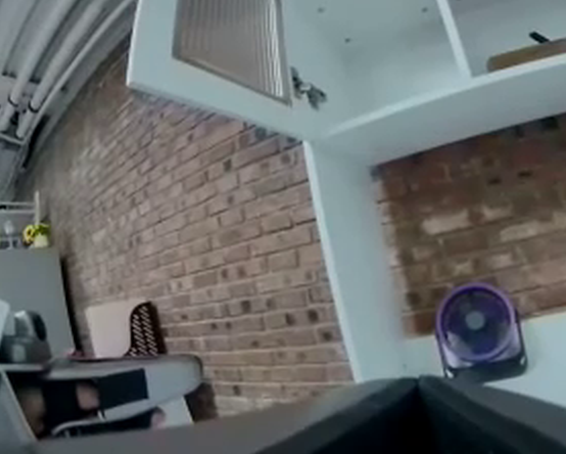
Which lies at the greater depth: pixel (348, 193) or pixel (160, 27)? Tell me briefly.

Of the two, pixel (348, 193) and pixel (160, 27), the farther is pixel (348, 193).

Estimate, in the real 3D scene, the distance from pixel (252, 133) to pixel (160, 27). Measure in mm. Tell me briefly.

From pixel (252, 133) to pixel (160, 27) it is 706 mm.

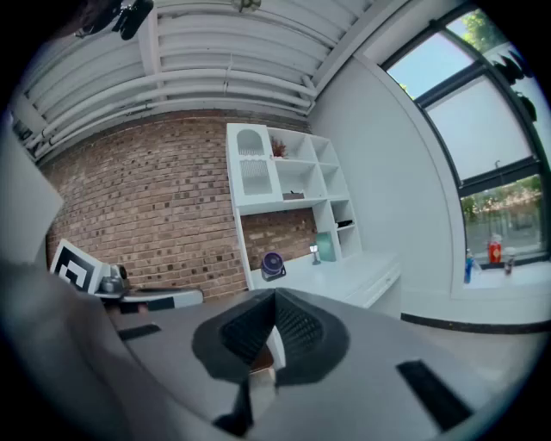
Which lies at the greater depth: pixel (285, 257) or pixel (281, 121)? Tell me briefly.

Of the two, pixel (285, 257) and pixel (281, 121), the farther is pixel (281, 121).

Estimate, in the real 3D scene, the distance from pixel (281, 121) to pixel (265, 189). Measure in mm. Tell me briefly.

From pixel (281, 121) to pixel (265, 189) it is 1212 mm.

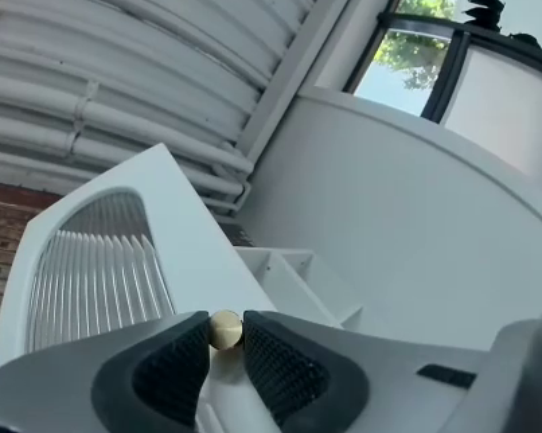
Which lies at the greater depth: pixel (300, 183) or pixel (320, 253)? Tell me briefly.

Of the two, pixel (300, 183) and pixel (320, 253), the farther is pixel (300, 183).

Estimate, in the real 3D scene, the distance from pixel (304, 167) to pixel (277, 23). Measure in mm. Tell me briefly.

From pixel (304, 167) to pixel (277, 23) it is 1083 mm.

